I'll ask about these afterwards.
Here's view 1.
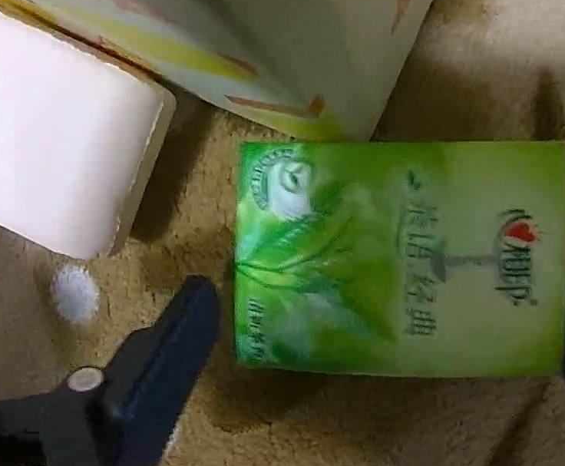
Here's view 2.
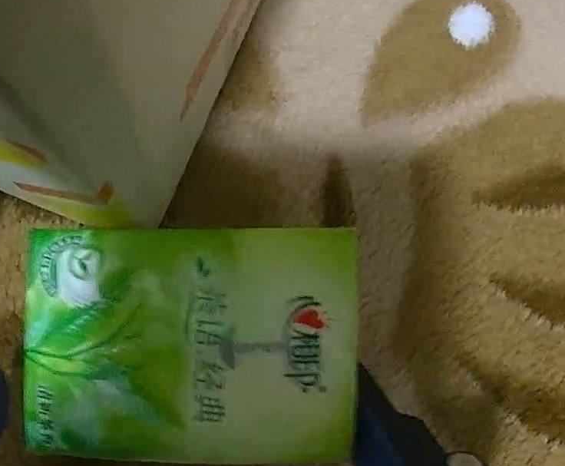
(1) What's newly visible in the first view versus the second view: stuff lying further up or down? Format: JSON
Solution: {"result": "down"}
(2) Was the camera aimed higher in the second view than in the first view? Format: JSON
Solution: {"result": "yes"}
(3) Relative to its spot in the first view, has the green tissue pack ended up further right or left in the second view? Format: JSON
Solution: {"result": "left"}
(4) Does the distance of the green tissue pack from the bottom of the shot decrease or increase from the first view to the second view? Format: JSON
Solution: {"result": "decrease"}
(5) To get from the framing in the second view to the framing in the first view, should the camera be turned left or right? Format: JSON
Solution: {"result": "left"}
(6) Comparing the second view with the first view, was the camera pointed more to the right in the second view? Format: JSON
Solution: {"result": "yes"}
